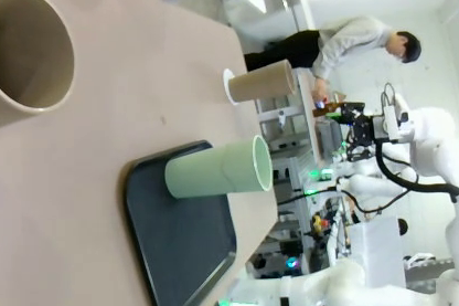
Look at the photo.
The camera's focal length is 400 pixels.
### Give me the width of the cup at (x=238, y=167), please. (in metres) Return JSON.
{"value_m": 0.070}

### What's the camera depth reading for the cup at (x=238, y=167) (metres)? Return JSON.
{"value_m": 0.585}

### Figure out the length of the cup at (x=238, y=167). (in metres) Return JSON.
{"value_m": 0.172}

